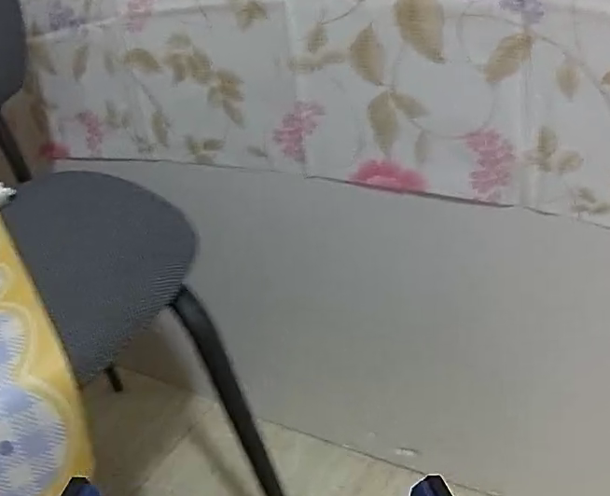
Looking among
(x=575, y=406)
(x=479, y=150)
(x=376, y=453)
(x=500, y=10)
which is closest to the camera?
(x=500, y=10)

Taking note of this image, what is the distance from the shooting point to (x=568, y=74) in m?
0.417

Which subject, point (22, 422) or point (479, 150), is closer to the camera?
point (22, 422)

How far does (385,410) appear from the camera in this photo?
708mm

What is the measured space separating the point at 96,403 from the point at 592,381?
781 mm

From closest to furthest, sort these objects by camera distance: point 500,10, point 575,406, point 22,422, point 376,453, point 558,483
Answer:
1. point 22,422
2. point 500,10
3. point 575,406
4. point 558,483
5. point 376,453

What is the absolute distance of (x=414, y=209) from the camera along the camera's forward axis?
552 mm

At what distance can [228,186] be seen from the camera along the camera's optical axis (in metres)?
0.652

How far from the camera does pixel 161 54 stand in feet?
1.972

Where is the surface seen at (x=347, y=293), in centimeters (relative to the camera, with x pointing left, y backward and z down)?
(-4.8, -64.4, 5.0)

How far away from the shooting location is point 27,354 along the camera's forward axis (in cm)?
29.0

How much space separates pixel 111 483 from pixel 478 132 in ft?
2.275

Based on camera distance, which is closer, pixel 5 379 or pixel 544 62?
pixel 5 379

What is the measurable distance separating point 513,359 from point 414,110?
10.84 inches

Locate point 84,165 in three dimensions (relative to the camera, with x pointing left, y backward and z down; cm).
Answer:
(30.3, -75.9, -12.3)

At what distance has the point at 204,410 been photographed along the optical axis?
0.877 metres

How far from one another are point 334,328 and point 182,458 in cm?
32.6

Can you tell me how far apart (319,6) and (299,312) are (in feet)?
1.193

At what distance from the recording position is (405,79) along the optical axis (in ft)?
1.610

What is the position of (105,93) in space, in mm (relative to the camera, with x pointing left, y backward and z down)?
(241, -671, -199)

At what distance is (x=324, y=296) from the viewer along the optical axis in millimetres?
666

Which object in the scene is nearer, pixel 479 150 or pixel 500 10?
pixel 500 10

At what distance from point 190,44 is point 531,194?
0.369 metres
